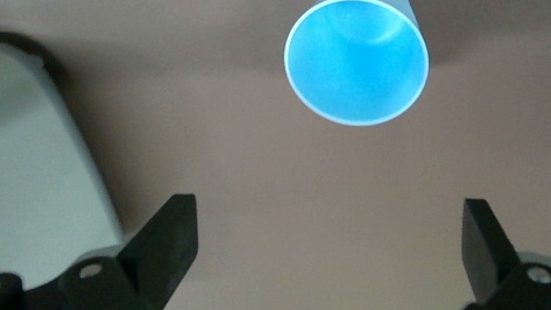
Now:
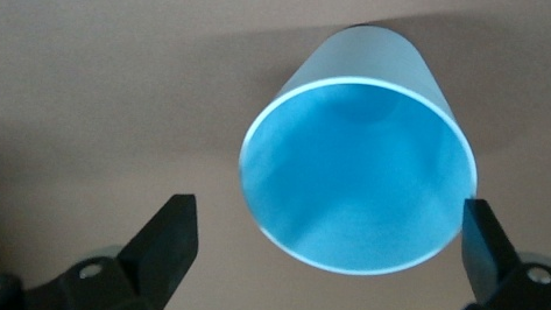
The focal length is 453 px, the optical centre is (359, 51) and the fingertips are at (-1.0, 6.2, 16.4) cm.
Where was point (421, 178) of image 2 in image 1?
[400, 71]
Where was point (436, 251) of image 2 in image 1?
[405, 107]
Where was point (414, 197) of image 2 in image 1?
[395, 82]
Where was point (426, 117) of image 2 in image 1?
[404, 30]
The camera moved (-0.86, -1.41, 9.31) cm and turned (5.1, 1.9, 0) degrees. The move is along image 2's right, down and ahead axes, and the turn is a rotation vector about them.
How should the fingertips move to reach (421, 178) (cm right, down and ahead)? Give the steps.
Match in image 1: (400, 71)
Lens distortion: small
Without the rotation = (400, 71) rotated by (-5.1, -1.9, 0) degrees = (385, 112)
Parallax in y = 112 − 178 = -66 px
Pixels from centre = 112 − 51 = 61 px
Depth = (focal length × move down − pixels from centre × move ahead) / parallax = (453 × (-1.41) − 61 × 9.31) / (-66) = (-638.73 − 567.91) / (-66) = -1206.64 / (-66) = 18.3 cm
Right of the camera = (x − centre x) × depth / focal length = (421 − 359) × 18.3 / 453 = 2.5 cm
Down from the camera = (y − centre y) × depth / focal length = (178 − 51) × 18.3 / 453 = 5.1 cm
From the fingertips = (right, down, depth) − fingertips = (2.5, 5.1, 18.3) − (-1.0, 6.2, 16.4) = (3.5, -1.1, 1.9) cm
Between the fingers? no
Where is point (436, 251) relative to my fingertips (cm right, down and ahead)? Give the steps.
Match in image 1: (405, 107)
Lens distortion: small
Without the rotation = (405, 107) rotated by (-5.1, -1.9, 0) degrees = (390, 148)
Parallax in y = 148 − 251 = -103 px
Pixels from centre = 148 − 51 = 97 px
Depth = (focal length × move down − pixels from centre × move ahead) / parallax = (453 × (-1.41) − 97 × 9.31) / (-103) = (-638.73 − 903.07) / (-103) = -1541.8 / (-103) = 15.0 cm
Right of the camera = (x − centre x) × depth / focal length = (436 − 359) × 15.0 / 453 = 2.5 cm
Down from the camera = (y − centre y) × depth / focal length = (251 − 51) × 15.0 / 453 = 6.6 cm
From the fingertips = (right, down, depth) − fingertips = (2.5, 6.6, 15.0) − (-1.0, 6.2, 16.4) = (3.5, 0.4, -1.4) cm
Between the fingers? maybe
